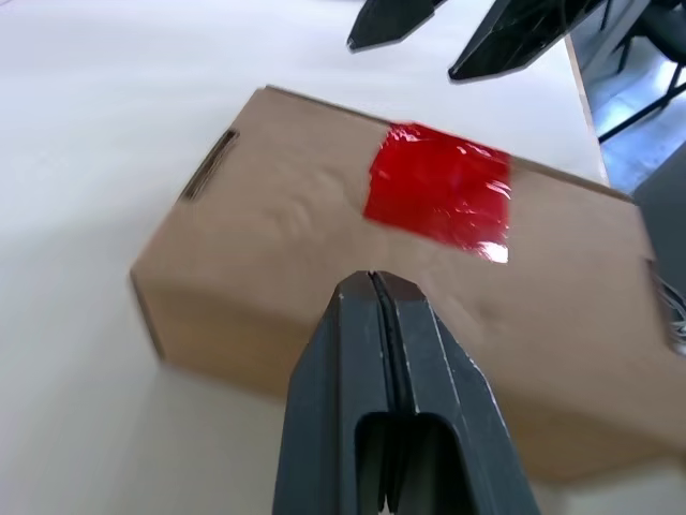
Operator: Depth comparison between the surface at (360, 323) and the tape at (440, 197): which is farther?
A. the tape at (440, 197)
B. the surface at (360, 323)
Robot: A. the tape at (440, 197)
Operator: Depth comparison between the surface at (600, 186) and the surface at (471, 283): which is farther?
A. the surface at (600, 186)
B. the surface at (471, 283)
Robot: A. the surface at (600, 186)
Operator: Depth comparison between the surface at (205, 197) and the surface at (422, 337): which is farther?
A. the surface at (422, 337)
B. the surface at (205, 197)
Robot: B. the surface at (205, 197)
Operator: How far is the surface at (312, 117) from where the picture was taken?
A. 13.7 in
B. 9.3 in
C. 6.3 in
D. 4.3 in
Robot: C. 6.3 in
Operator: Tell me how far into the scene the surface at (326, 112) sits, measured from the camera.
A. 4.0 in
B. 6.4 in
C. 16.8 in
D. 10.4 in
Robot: B. 6.4 in
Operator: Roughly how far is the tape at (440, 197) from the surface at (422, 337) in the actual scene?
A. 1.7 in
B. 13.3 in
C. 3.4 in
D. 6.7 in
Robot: C. 3.4 in
